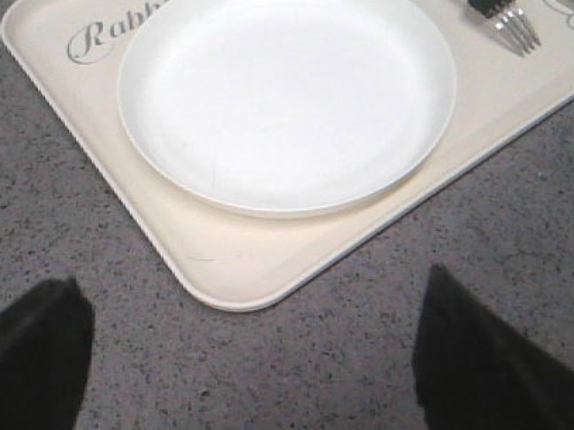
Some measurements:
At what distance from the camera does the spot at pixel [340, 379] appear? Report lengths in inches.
~11.9 in

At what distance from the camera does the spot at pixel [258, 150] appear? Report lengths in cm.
~36.4 cm

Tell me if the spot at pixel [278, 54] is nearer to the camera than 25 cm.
no

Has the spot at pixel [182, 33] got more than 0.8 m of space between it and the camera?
no

